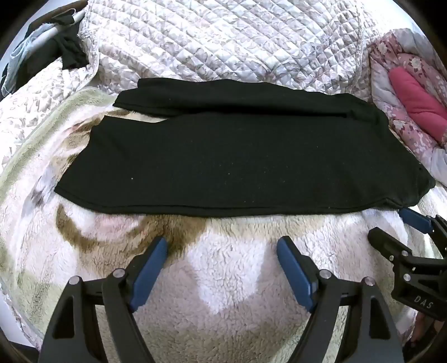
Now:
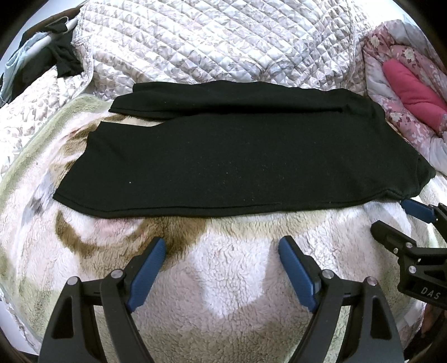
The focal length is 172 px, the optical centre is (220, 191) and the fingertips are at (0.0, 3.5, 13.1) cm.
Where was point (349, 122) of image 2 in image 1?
[353, 128]
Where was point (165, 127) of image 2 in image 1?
[168, 124]
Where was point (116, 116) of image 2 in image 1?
[120, 111]
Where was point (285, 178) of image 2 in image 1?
[285, 181]
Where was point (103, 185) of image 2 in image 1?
[105, 180]
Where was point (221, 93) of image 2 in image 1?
[226, 92]
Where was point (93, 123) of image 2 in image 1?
[96, 117]
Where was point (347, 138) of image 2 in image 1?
[351, 143]
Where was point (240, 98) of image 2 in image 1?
[247, 98]
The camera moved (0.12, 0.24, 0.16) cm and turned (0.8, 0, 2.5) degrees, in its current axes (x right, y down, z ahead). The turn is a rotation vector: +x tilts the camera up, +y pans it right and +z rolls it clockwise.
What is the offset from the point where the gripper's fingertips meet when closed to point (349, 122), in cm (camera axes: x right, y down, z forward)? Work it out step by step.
Same point in image 1: (353, 128)
Lens distortion: too large to triangulate
Depth ≈ 20.5 cm
Right of the camera ≈ 21.1 cm
Down from the camera ≈ -11.4 cm
From the fingertips = (right, down, depth) - fingertips = (21.1, -11.4, 20.5) - (0.0, 3.5, 13.1) = (21.1, -14.9, 7.4) cm
Between the fingers? no
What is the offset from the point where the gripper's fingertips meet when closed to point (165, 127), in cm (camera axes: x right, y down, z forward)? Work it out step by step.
Same point in image 1: (168, 124)
Lens distortion: small
Without the rotation = (168, 124) rotated by (-0.8, 0, -2.5) degrees = (165, 129)
Parallax in y = 129 - 127 = 2 px, too small to triangulate
Depth ≈ 21.9 cm
Right of the camera ≈ -7.7 cm
Down from the camera ≈ -9.0 cm
From the fingertips = (right, down, depth) - fingertips = (-7.7, -9.0, 21.9) - (0.0, 3.5, 13.1) = (-7.7, -12.5, 8.8) cm
Between the fingers? no
